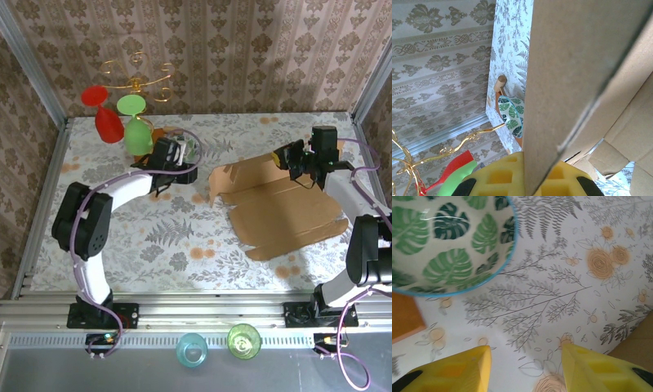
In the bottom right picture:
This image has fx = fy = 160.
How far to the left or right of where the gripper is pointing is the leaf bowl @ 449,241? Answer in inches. With respect to the gripper tips, the lateral displacement of the leaf bowl @ 449,241 is 3.1in left.
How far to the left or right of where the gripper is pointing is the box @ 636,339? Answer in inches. With respect to the gripper tips, the lateral displacement of the box @ 636,339 is 5.4in right.
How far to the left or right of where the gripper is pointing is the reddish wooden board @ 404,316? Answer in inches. With respect to the gripper tips, the lateral displacement of the reddish wooden board @ 404,316 is 3.9in left.
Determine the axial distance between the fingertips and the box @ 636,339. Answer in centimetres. The box @ 636,339 lies ahead of the gripper tips, along the gripper axis, by 8.0cm.
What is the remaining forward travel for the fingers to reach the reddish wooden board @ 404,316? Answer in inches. Depth-wise, along the approach, the reddish wooden board @ 404,316 lies in front of the fingers by 1.5in.
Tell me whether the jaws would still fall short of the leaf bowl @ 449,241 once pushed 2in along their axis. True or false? True.
